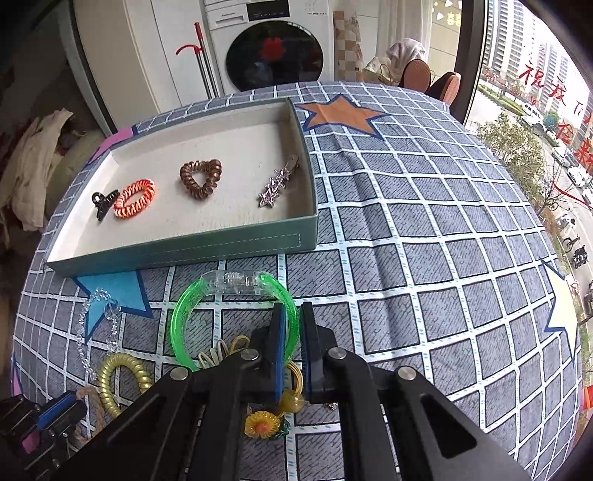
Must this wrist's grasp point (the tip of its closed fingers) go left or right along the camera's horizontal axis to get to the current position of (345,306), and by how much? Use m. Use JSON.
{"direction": "right", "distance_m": 0.033}

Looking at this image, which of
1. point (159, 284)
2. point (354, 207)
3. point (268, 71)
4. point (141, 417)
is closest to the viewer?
point (141, 417)

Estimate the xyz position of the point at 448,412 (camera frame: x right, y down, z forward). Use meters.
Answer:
(0.047, 0.048, 0.043)

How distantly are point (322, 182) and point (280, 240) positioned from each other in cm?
8.4

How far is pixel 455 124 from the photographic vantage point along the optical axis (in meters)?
0.265

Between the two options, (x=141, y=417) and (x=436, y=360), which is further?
(x=436, y=360)

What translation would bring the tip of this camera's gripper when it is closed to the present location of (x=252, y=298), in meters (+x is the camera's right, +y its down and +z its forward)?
(-0.026, -0.007, 0.015)

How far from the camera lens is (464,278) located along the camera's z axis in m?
0.135

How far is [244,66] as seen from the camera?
85.6 cm

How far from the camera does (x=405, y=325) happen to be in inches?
4.88

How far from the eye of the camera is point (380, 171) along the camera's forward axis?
199 mm

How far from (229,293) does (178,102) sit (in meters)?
1.327

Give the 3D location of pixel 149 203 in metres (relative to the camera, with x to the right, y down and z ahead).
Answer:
(-0.144, -0.051, 0.198)

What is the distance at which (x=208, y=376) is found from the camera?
69mm

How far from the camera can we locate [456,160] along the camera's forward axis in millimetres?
211

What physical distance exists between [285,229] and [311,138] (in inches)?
6.30

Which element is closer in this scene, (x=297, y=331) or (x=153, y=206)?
(x=297, y=331)

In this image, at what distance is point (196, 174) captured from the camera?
8.41 inches

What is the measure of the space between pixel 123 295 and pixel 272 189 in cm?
15.6

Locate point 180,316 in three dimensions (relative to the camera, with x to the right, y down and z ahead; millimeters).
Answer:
(-67, 39, 125)

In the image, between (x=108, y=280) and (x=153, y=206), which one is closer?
(x=108, y=280)

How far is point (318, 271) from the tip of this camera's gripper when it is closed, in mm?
37

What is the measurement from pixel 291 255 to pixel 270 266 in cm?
1.6

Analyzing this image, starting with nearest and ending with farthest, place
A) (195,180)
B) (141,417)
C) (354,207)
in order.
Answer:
(141,417), (354,207), (195,180)

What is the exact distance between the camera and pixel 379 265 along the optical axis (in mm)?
149

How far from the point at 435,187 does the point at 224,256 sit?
0.675 ft

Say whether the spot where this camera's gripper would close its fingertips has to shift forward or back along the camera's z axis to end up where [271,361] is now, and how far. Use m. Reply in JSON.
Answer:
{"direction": "back", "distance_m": 0.054}
